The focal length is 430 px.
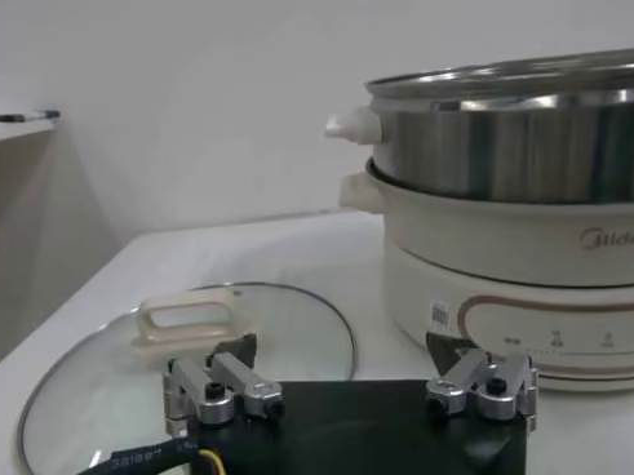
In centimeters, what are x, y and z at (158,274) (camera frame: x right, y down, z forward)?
(-21.9, 5.1, 58.5)

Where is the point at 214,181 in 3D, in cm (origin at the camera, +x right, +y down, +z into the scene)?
(-17.4, -9.6, 72.6)

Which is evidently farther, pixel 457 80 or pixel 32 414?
pixel 32 414

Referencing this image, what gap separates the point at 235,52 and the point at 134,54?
157 mm

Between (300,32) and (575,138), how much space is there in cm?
51.1

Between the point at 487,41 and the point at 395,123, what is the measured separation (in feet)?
1.43

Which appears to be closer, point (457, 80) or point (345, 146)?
point (457, 80)

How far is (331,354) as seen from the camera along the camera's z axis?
1.237ft

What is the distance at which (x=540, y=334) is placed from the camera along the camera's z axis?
280 millimetres

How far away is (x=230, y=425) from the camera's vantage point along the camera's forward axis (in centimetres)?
14.7

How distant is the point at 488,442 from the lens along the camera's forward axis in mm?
133

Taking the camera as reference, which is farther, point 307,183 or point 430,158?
point 307,183

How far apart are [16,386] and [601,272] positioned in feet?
1.58

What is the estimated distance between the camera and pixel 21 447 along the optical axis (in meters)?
0.31

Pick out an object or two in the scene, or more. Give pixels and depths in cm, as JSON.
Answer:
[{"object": "lid", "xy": [292, 323], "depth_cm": 42.8}]

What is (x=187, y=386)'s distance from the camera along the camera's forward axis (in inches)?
6.55

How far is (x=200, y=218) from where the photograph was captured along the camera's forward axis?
2.457ft

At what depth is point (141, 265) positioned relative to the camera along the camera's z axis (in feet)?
2.04
